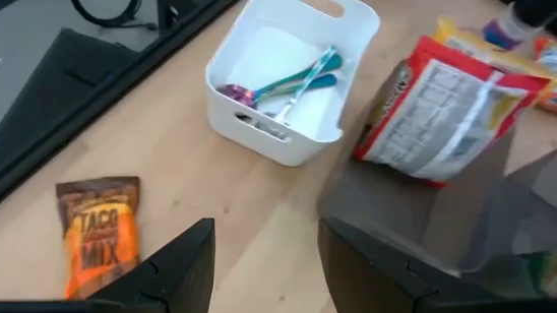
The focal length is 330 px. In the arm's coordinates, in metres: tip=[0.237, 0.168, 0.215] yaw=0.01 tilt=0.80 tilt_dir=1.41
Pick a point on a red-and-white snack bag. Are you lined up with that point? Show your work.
Red-and-white snack bag: at (445, 106)
Spot straight below the gripper: (204, 287)
Offset right in the image ≈ 0.201 m
Offset up in the image ≈ 0.148 m
Image right, in the arm's axes = (cos(yaw), sin(yaw)) = (cos(0.01), sin(0.01)) = (1.000, 0.010)
Image up, in the arm's axes = (-sin(yaw), cos(yaw)) = (-0.010, 1.000)
Move = offset right * image right + offset up * image up = 0.201 * (1.000, 0.010) + 0.148 * (-0.010, 1.000) = (0.200, 0.150) m
New position = tip + move = (0.237, 0.168) + (0.200, 0.150) = (0.437, 0.318) m
Distance to move = sqrt(0.200^2 + 0.150^2) = 0.250 m
Lined up (within 0.02 m)? 0.250 >= 0.02, so no
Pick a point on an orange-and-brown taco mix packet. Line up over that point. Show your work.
Orange-and-brown taco mix packet: at (100, 233)
Spot straight below the gripper: (204, 287)
Offset right in the image ≈ -0.096 m
Offset up in the image ≈ 0.041 m
Image right, in the arm's axes = (cos(yaw), sin(yaw)) = (cos(0.01), sin(0.01)) = (1.000, 0.010)
Image up, in the arm's axes = (-sin(yaw), cos(yaw)) = (-0.010, 1.000)
Move = offset right * image right + offset up * image up = -0.096 * (1.000, 0.010) + 0.041 * (-0.010, 1.000) = (-0.096, 0.040) m
New position = tip + move = (0.237, 0.168) + (-0.096, 0.040) = (0.141, 0.208) m
Distance to move = sqrt((-0.096)^2 + 0.040^2) = 0.104 m
Lined up before moving (within 0.02 m)? 0.104 >= 0.02, so no
